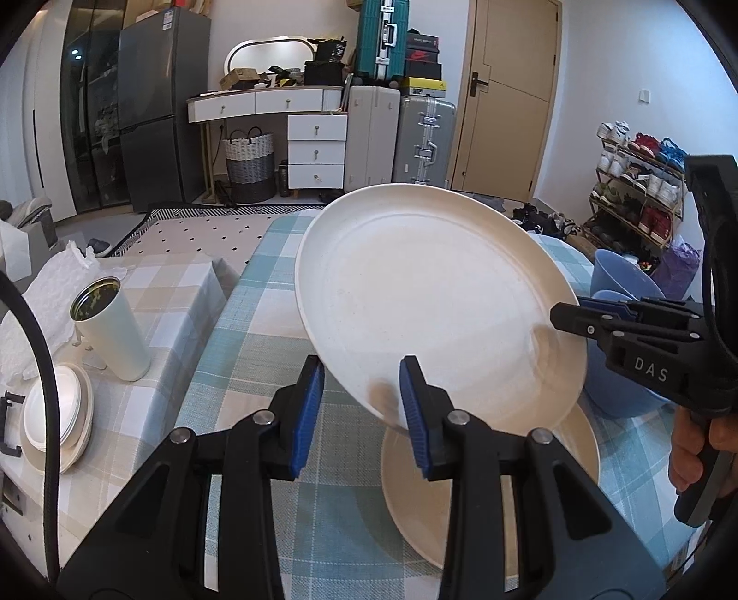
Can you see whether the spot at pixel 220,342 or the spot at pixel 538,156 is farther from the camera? The spot at pixel 538,156.
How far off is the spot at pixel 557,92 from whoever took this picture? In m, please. 2.01 m.
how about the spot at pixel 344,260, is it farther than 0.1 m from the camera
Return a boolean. True
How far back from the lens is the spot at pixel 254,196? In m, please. 2.10 m.
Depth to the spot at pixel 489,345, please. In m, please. 0.17 m.
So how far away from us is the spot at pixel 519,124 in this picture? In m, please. 2.36 m.
